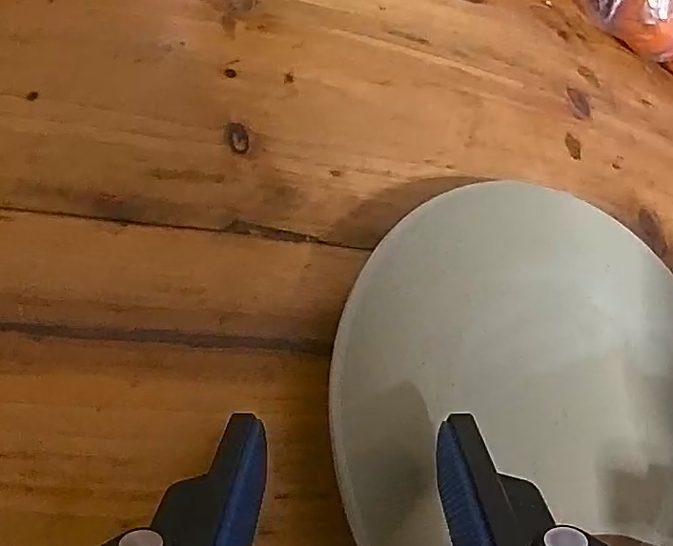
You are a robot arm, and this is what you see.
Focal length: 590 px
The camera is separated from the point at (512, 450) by 14.5 cm.
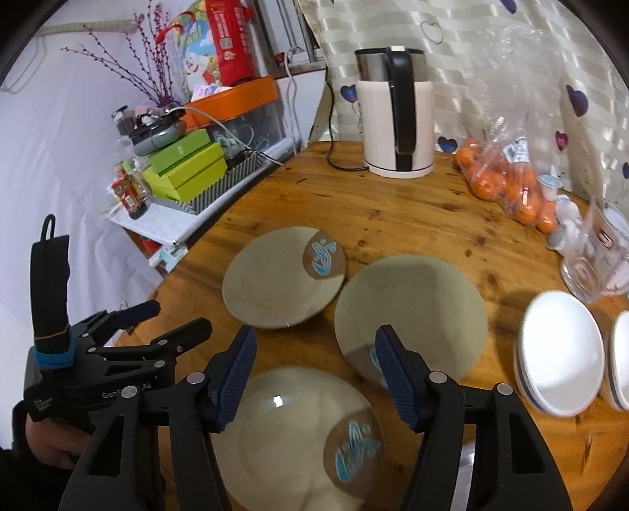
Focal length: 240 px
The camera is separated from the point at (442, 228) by 29.6 cm.
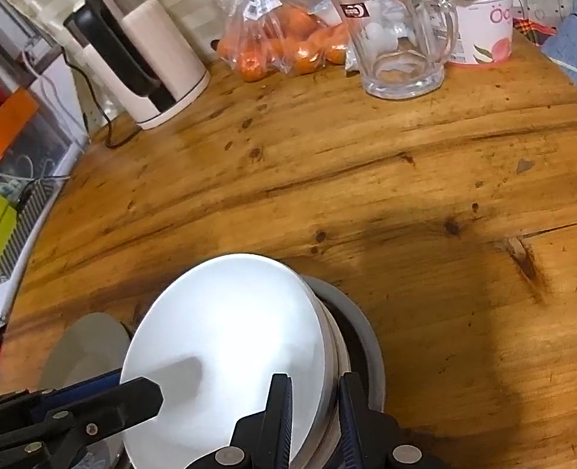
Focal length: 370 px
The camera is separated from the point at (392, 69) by 29.5 cm.
